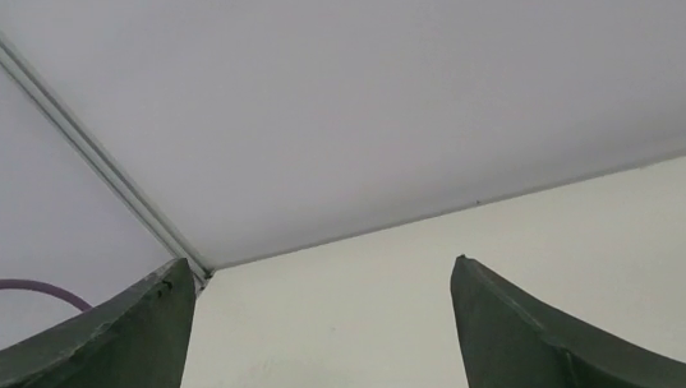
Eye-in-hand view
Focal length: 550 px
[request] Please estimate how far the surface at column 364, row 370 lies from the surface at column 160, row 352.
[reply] About 0.47 m, straight-line.
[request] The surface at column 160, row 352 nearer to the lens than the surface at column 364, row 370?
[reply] Yes.
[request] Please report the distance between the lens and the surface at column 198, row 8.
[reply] The camera is 0.68 m from the surface at column 198, row 8.
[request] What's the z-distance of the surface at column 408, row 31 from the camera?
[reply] It's about 0.61 m away.
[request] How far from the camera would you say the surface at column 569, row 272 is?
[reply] Depth: 0.52 m.
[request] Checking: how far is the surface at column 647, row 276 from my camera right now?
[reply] 0.47 m, roughly.
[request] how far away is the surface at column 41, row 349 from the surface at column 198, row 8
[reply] Looks like 0.66 m.
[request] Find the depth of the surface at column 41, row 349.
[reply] Around 0.09 m.
